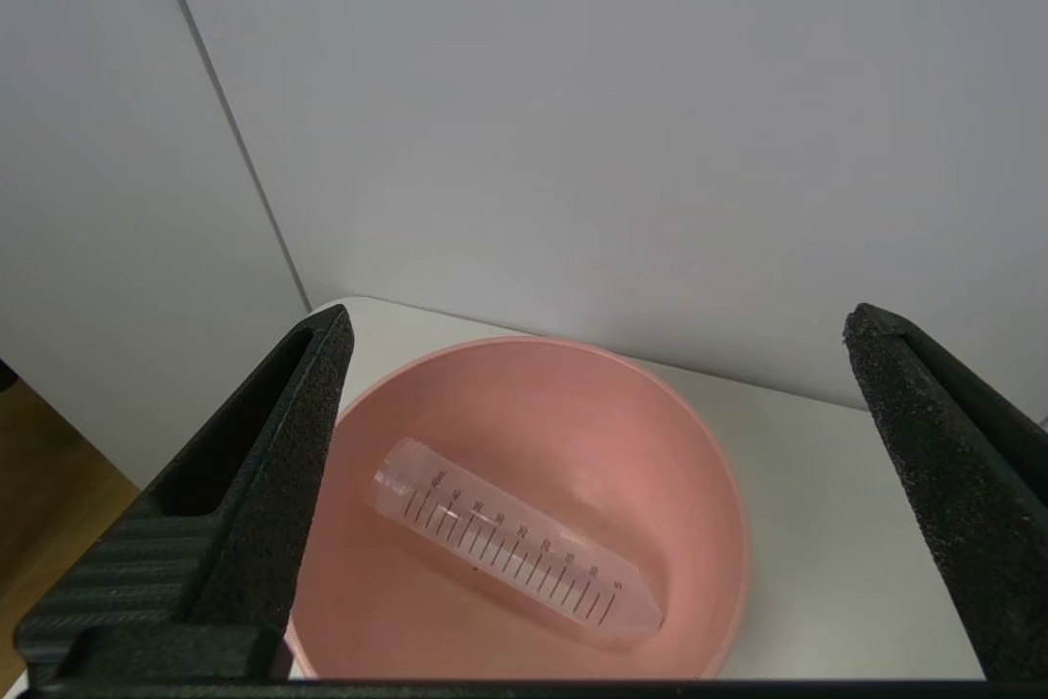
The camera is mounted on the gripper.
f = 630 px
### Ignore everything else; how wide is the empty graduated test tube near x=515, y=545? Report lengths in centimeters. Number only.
2.9

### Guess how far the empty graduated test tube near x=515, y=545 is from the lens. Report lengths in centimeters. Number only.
23.3

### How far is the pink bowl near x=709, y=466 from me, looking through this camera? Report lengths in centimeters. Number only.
22.7

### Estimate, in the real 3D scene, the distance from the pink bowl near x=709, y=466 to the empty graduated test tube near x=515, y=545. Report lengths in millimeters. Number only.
77

